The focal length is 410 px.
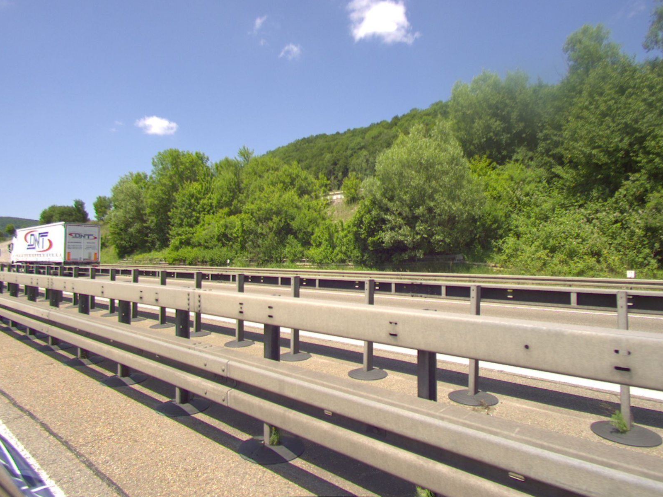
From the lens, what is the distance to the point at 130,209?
49239 mm

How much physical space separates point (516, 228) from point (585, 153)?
214 inches

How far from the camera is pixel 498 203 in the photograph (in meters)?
25.1

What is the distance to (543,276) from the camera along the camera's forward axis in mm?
21049

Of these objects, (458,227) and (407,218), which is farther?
(458,227)

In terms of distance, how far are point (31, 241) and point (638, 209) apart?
1778 inches

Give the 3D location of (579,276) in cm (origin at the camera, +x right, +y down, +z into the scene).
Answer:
(1209, 133, 2009)

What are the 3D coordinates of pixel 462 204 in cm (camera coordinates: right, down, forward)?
(762, -251, 2405)

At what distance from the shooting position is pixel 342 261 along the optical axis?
2983cm

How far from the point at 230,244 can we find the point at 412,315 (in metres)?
31.2

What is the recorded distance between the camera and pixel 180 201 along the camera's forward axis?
44466mm

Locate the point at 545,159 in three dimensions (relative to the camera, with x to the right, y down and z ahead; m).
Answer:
(13.73, -5.57, 26.37)

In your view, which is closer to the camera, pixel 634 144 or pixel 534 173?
pixel 634 144

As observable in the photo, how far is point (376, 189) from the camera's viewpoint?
2572cm

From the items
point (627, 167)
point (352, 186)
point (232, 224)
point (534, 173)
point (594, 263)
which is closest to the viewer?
point (594, 263)

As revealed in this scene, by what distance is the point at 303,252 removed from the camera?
32.6 m

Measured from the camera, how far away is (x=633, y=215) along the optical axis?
2043 centimetres

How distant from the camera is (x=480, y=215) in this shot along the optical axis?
81.1ft

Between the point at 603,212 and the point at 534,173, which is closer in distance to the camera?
the point at 603,212

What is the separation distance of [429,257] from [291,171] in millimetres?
19137

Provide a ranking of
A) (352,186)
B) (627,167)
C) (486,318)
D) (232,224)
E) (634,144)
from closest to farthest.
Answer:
(486,318), (634,144), (627,167), (232,224), (352,186)

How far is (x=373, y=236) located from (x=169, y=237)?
3201 centimetres

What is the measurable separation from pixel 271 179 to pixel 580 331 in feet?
109
